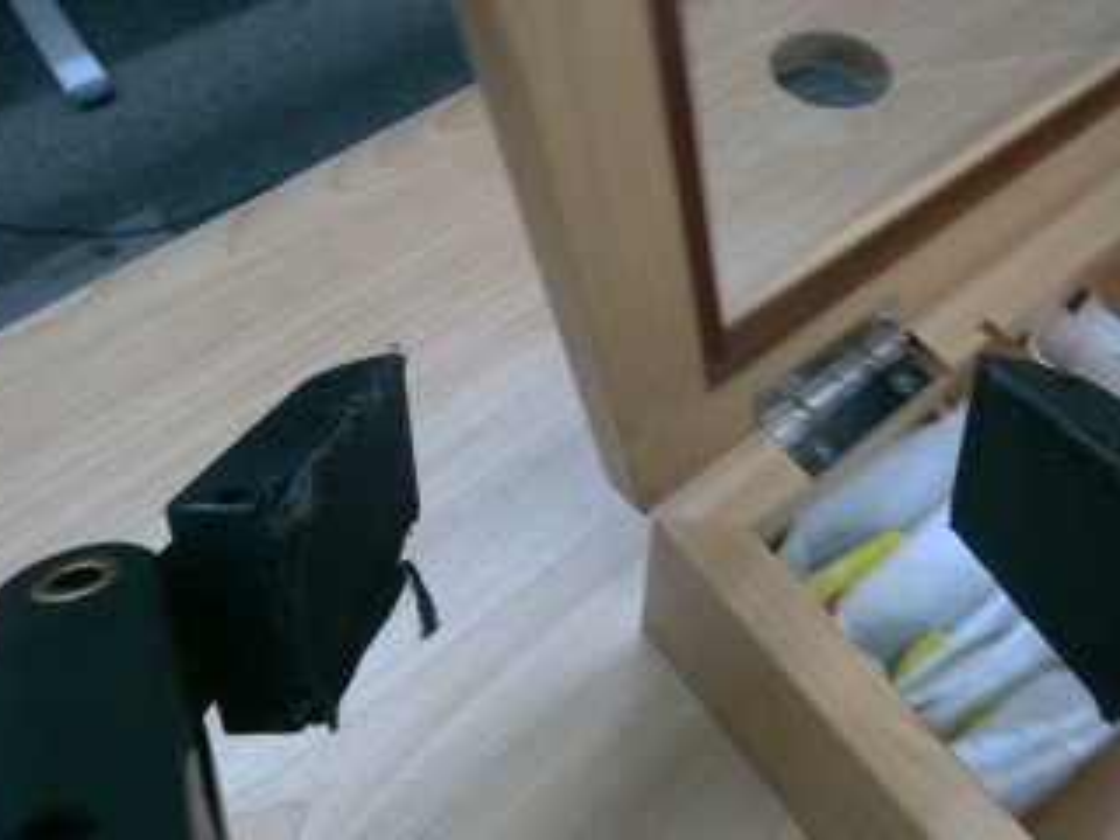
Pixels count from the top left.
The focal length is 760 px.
Input: To remove the lid from the shot by discarding one half, left or right, which half goes?
Output: Right.
Input: Suppose I mirror this picture across its vertical axis. Would the lid then appear on the right or left?
Output: Left.
